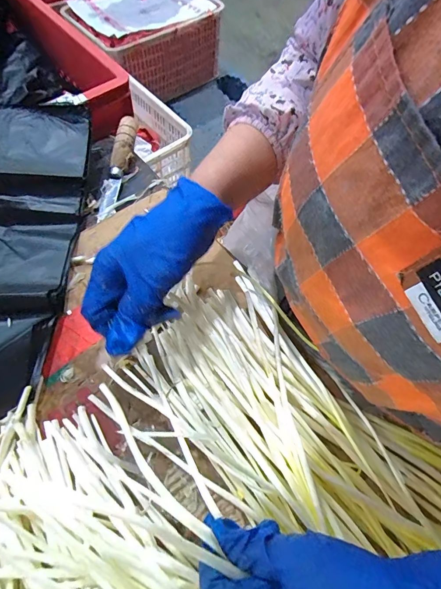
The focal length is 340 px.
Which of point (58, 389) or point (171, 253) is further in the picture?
point (58, 389)

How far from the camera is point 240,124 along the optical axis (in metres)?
0.29

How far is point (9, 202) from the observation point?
369 mm

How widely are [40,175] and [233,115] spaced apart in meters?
0.23

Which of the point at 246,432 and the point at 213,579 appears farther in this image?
the point at 246,432

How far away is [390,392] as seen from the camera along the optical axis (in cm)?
22.1

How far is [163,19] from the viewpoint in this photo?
5.246 feet

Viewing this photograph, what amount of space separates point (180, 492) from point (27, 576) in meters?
0.12

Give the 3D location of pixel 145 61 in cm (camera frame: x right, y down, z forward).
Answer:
(-33.9, -105.0, 149.2)

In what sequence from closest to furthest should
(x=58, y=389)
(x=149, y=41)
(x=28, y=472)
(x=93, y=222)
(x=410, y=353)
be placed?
(x=410, y=353)
(x=28, y=472)
(x=58, y=389)
(x=93, y=222)
(x=149, y=41)

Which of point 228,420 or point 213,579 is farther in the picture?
point 228,420

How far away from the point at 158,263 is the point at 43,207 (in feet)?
0.73

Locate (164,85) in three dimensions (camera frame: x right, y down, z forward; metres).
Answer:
(-0.273, -1.018, 1.624)

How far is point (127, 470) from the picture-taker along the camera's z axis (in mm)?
290

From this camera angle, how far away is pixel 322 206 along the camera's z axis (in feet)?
0.62

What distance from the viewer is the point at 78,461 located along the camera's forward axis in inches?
11.16

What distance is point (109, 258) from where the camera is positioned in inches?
9.58

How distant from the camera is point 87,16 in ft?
4.68

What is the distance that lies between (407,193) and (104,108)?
455 millimetres

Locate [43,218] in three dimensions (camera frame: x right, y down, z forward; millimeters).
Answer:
(-203, -87, 380)

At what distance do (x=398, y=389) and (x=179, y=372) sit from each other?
18.3cm

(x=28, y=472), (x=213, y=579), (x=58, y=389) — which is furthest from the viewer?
(x=58, y=389)

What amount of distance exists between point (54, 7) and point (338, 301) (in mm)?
1934
